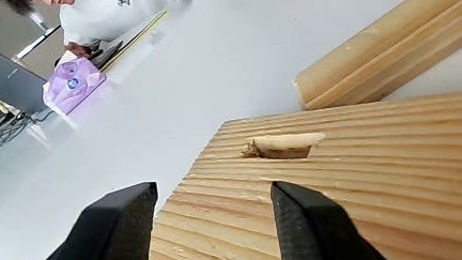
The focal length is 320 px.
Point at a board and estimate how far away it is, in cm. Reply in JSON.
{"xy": [432, 174], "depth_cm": 9.2}
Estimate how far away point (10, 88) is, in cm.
86.6
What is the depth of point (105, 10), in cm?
110.7
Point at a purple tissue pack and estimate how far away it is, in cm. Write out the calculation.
Location: (76, 78)
Endpoints: (48, 105), (91, 62)
Apparent size = √((91 − 48)² + (105 − 62)²) = 61 px
Actual size ≈ 12.4 cm
Distance from the camera = focal length × actual size ÷ apparent size = 320 × 12.4 ÷ 61 = 65.0 cm
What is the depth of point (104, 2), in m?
1.090
